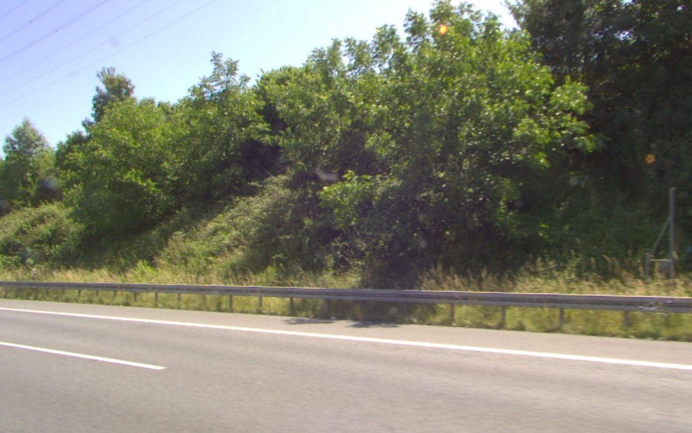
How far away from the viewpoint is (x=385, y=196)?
17.4 metres

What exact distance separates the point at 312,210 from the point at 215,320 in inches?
398

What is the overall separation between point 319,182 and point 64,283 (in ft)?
39.8

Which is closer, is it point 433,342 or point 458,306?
point 433,342

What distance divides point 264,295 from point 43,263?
2072 centimetres

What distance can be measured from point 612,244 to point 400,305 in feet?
21.5

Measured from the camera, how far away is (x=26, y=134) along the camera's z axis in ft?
157

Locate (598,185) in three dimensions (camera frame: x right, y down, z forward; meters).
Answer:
(9.06, -1.08, 18.49)

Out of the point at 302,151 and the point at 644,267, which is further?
the point at 302,151

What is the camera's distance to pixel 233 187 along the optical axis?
28655mm

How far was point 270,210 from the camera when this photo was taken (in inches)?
994

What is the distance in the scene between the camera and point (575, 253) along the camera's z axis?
15.4m

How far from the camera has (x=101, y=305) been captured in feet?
65.2

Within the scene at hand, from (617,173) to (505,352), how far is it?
1289 centimetres

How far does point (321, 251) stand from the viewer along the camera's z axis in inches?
792

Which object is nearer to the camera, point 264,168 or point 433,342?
point 433,342

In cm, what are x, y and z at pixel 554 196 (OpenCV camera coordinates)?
(768, -72, 1905)

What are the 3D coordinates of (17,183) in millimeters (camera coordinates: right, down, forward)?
(-28276, -2600, 47403)

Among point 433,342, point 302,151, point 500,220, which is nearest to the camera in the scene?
point 433,342

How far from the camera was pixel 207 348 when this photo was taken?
939 centimetres

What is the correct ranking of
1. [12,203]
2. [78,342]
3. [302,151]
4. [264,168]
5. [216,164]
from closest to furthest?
[78,342], [302,151], [216,164], [264,168], [12,203]

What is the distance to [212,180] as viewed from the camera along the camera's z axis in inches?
1153

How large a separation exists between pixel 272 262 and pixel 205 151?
11.0 metres
